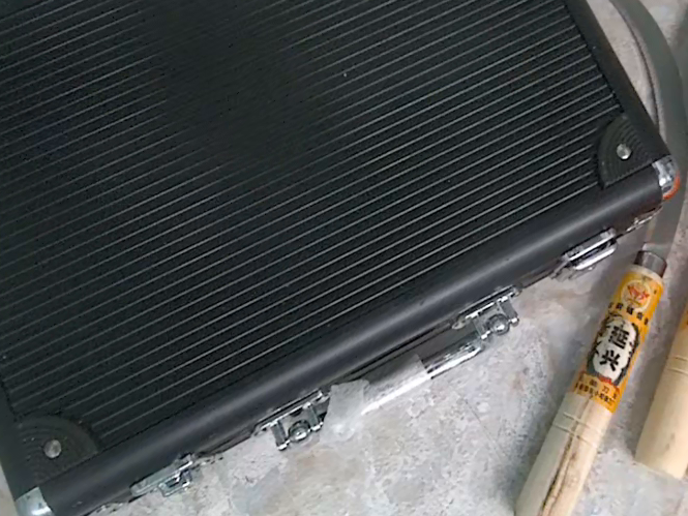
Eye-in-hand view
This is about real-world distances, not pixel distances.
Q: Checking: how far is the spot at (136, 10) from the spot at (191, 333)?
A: Approximately 13.7 centimeters.
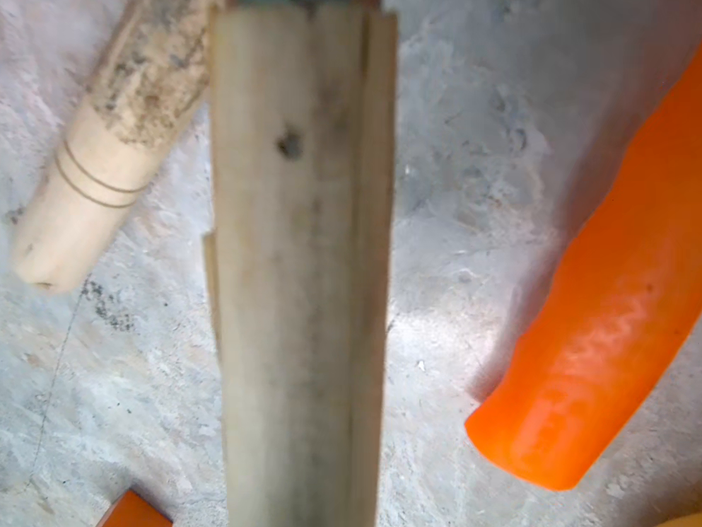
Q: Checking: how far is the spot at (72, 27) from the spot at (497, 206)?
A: Approximately 11.7 centimeters.
